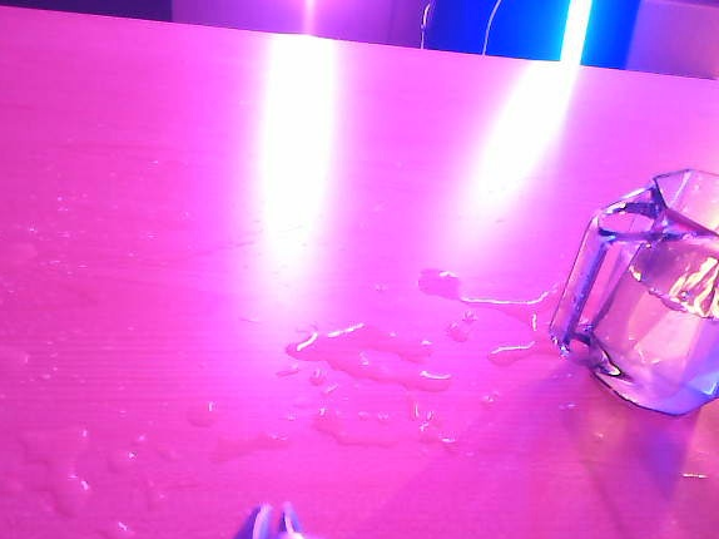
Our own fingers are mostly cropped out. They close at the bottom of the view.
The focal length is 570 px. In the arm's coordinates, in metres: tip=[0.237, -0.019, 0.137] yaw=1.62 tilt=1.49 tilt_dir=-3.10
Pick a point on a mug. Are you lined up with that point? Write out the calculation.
Mug: pixel (636, 316)
Going straight down, the gripper lands: below the picture
Gap right in the picture: about 0.160 m
Gap up in the picture: about 0.167 m
Picture right, in the arm's axes = (cos(yaw), sin(yaw)) = (cos(1.62), sin(1.62)) = (-0.049, 0.999)
Picture up, in the arm's axes = (-sin(yaw), cos(yaw)) = (-0.999, -0.049)
Move = gap right * picture right + gap up * picture up = 0.160 * (-0.049, 0.999) + 0.167 * (-0.999, -0.049) = (-0.175, 0.152) m
Goal = tip + move = (0.237, -0.019) + (-0.175, 0.152) = (0.062, 0.133) m
Length of the move = sqrt((-0.175)^2 + 0.152^2) = 0.232 m
Lined up (within 0.02 m)? 0.232 >= 0.02, so no
